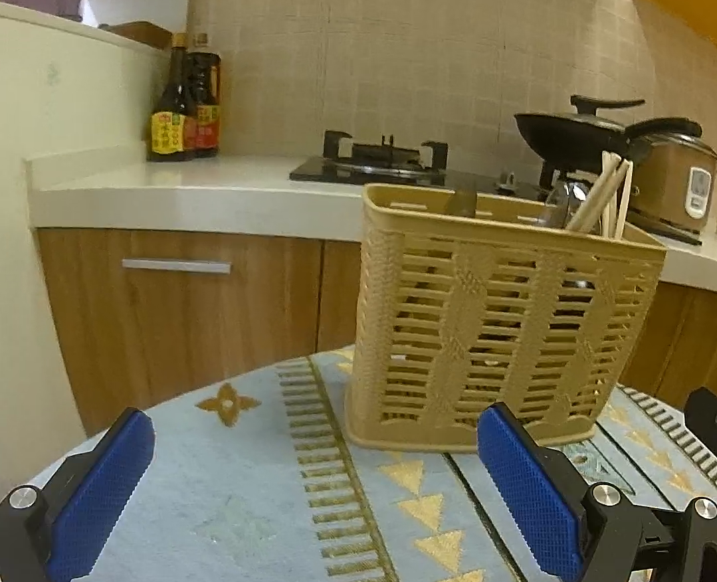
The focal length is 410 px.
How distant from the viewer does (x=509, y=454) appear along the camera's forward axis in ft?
0.29

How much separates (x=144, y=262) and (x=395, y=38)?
0.81 metres

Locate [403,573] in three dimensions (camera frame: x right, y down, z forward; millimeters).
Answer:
(25, 135, 162)

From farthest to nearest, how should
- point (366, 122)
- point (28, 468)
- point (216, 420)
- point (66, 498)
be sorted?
point (366, 122), point (28, 468), point (216, 420), point (66, 498)

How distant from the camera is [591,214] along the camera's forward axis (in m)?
0.18

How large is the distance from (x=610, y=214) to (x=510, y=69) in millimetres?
864

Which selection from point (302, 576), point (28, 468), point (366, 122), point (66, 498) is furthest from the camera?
point (366, 122)

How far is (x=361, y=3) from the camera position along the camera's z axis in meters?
0.83

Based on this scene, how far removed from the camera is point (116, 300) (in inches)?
18.69

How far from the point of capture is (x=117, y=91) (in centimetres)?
58.4

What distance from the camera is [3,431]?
0.36 metres

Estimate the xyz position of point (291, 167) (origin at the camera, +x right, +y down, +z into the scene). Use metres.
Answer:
(-0.113, -0.215, 0.680)

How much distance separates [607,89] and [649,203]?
0.35 metres

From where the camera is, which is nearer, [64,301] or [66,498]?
[66,498]

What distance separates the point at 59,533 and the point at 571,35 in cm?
127.9

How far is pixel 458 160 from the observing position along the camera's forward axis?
99.0 centimetres

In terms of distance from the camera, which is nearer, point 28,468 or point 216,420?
point 216,420

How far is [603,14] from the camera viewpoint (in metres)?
0.82

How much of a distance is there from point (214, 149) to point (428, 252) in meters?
0.80

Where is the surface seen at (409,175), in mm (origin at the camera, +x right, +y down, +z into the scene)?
(85, -187, 643)

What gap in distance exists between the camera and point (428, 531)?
0.19m

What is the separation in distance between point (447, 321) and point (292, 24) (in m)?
0.95

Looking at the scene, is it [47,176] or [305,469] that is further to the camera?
[47,176]
